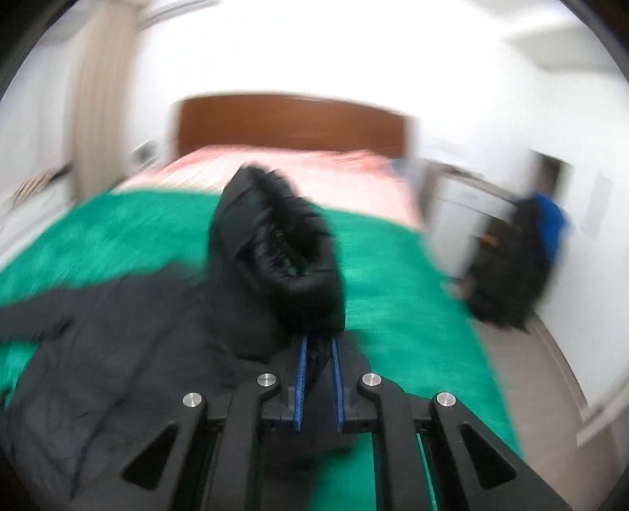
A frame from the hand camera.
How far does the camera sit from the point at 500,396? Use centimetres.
32.2 centimetres
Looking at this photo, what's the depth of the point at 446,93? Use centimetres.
138.0 centimetres
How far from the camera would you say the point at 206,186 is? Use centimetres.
109.7 centimetres
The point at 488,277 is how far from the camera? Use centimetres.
123.7 centimetres
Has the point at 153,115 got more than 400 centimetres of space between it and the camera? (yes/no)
No
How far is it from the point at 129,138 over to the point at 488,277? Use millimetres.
3308 millimetres
